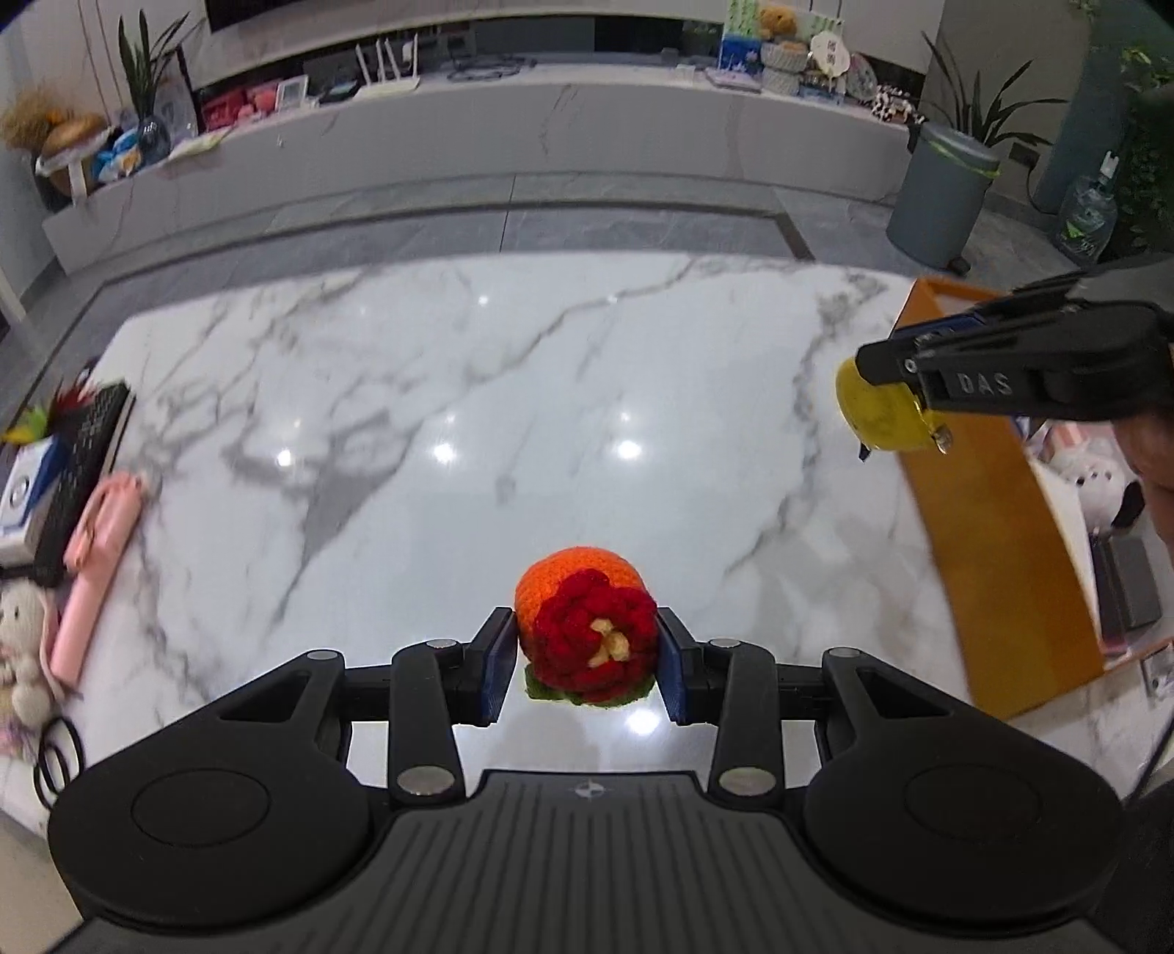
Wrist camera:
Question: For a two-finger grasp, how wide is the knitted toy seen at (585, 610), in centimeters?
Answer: 2.9 cm

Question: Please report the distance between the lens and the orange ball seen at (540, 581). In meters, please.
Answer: 0.120 m

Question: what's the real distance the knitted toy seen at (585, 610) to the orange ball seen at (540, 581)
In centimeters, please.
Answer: 1.4 cm

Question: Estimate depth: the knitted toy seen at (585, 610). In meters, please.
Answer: 0.111 m

